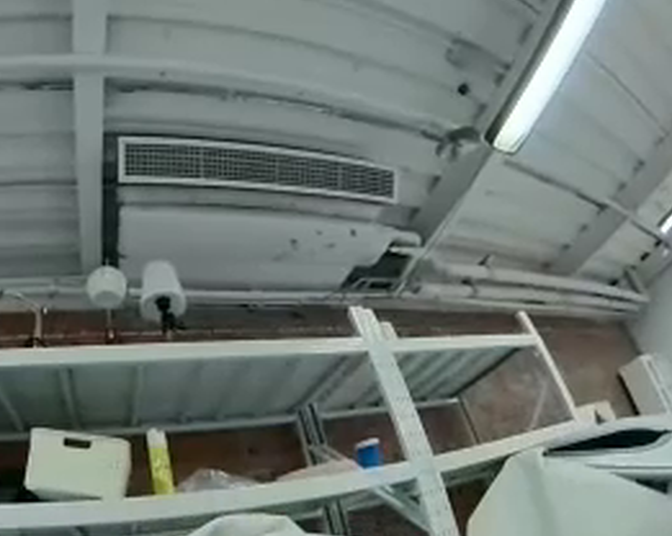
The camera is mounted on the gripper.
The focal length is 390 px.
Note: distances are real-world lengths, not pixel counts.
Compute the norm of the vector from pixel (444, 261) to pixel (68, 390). around 2.09 m
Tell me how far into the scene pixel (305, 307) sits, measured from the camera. around 2.27 m
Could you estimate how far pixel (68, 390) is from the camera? around 0.90 m
